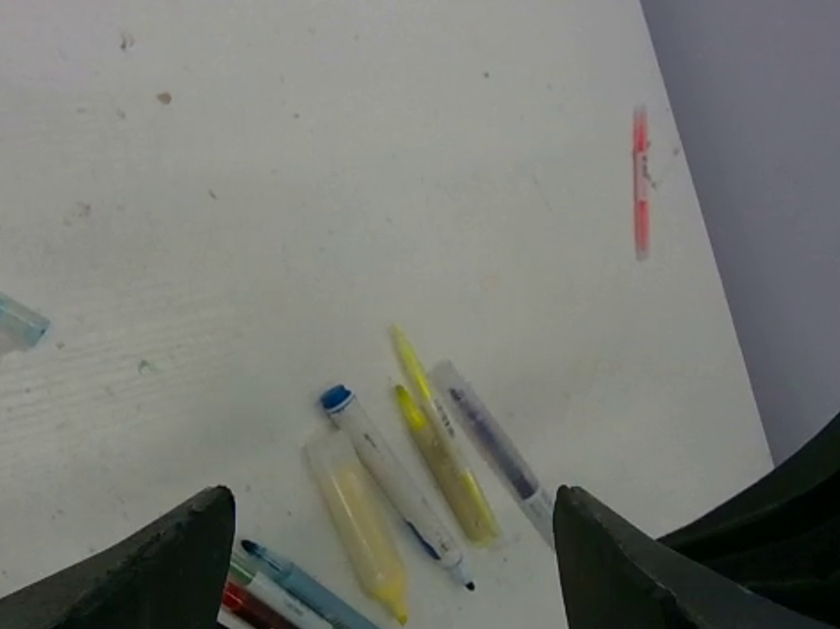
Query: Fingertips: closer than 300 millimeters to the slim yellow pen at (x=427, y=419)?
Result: Yes
